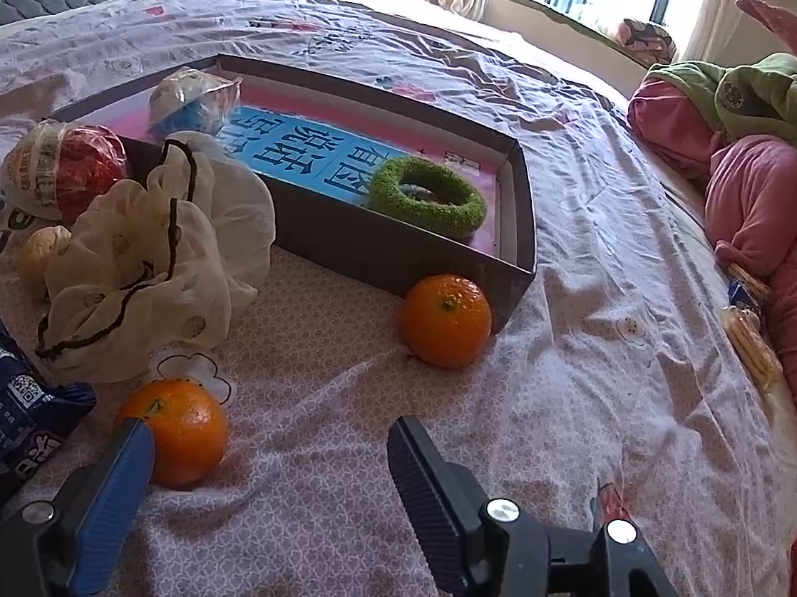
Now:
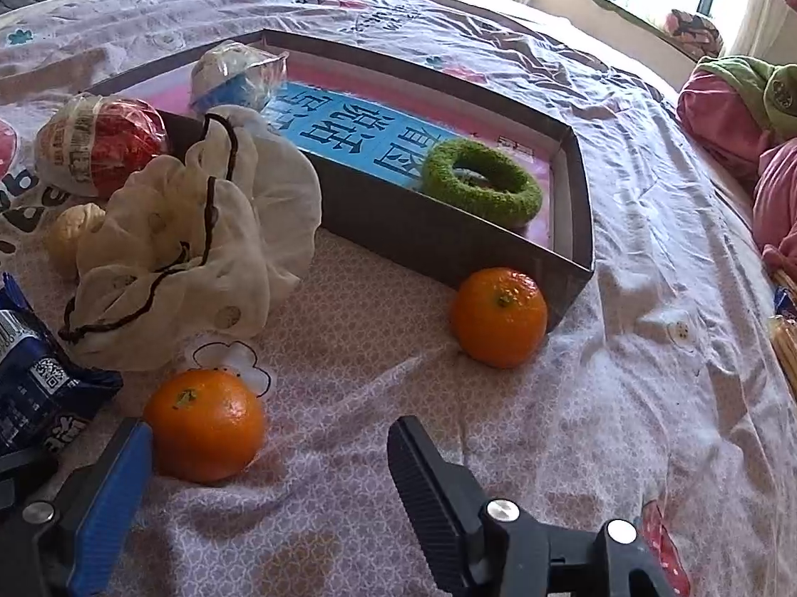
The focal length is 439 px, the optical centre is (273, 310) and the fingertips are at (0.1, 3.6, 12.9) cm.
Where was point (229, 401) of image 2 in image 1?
[195, 408]
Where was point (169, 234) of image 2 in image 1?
[132, 253]
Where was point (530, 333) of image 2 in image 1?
[475, 334]
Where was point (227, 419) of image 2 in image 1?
[194, 425]
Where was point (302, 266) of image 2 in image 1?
[258, 280]
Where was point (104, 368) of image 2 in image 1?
[79, 381]
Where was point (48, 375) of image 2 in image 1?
[25, 389]
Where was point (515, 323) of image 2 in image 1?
[460, 325]
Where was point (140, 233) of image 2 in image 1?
[105, 253]
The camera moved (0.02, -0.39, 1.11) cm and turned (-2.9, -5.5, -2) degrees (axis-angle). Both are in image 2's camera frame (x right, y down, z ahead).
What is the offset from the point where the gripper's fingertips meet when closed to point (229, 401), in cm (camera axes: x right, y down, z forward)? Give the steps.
Match in image 1: (195, 408)
Lens distortion: small
With the camera's turn undone = (195, 408) rotated by (2.9, 5.5, 2) degrees = (236, 382)
Disparity in y = 382 - 401 = -19 px
Pixels from centre = 382 - 310 = 72 px
Depth = (focal length × move down - pixels from centre × move ahead) / disparity = (439 × (-0.39) - 72 × 1.11) / (-19) = (-171.21 - 79.92) / (-19) = -251.13 / (-19) = 13.2 cm
Right of the camera = (x - centre x) × depth / focal length = (229 - 273) × 13.2 / 439 = -1.3 cm
Down from the camera = (y - centre y) × depth / focal length = (401 - 310) × 13.2 / 439 = 2.7 cm
From the fingertips = (right, down, depth) - fingertips = (-1.3, 2.7, 13.2) - (0.1, 3.6, 12.9) = (-1.4, -0.9, 0.3) cm
If I closed now, would that point be between the fingertips? yes
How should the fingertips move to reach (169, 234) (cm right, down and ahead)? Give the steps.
Match in image 1: (132, 253)
Lens distortion: too large to triangulate
Depth by eye ≈ 16.3 cm
Right of the camera ≈ -4.0 cm
Down from the camera ≈ -2.9 cm
From the fingertips = (right, down, depth) - fingertips = (-4.0, -2.9, 16.3) - (0.1, 3.6, 12.9) = (-4.1, -6.5, 3.4) cm
If I closed now, would that point be between the fingertips? no
